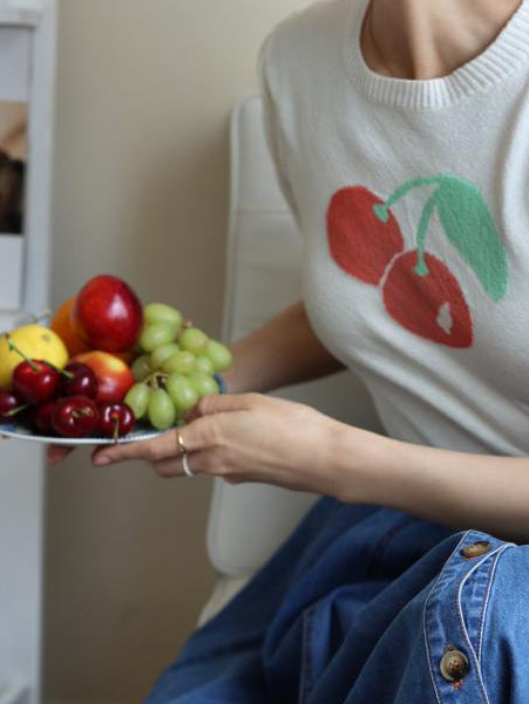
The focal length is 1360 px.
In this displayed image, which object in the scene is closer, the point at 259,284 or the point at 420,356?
the point at 420,356

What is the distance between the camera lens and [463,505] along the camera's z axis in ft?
3.91

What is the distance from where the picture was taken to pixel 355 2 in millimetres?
1443

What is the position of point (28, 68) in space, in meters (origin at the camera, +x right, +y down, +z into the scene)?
(-0.30, -0.36, 1.73)

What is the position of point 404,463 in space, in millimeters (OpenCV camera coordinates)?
(124, 99, 1199)

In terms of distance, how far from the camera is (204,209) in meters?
1.85

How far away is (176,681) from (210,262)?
68 centimetres

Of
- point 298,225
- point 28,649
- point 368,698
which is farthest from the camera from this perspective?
point 28,649

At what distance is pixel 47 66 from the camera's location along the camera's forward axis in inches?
67.7

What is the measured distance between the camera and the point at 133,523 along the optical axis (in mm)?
1963

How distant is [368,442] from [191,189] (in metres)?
0.73

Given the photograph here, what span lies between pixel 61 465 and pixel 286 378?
0.54m

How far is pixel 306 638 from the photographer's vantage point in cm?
123

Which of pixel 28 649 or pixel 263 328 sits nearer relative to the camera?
pixel 263 328

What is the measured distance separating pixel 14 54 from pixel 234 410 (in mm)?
718

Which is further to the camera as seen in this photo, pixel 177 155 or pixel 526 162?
pixel 177 155

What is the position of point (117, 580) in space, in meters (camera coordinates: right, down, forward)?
(-0.21, 0.33, 1.99)

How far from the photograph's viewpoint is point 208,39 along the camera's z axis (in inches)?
70.1

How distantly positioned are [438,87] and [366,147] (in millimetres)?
105

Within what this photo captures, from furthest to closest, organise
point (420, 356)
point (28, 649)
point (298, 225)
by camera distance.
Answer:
point (28, 649)
point (298, 225)
point (420, 356)

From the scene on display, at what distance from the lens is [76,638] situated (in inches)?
79.6

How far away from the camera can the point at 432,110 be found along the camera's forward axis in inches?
50.2

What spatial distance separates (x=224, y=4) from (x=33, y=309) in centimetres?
47
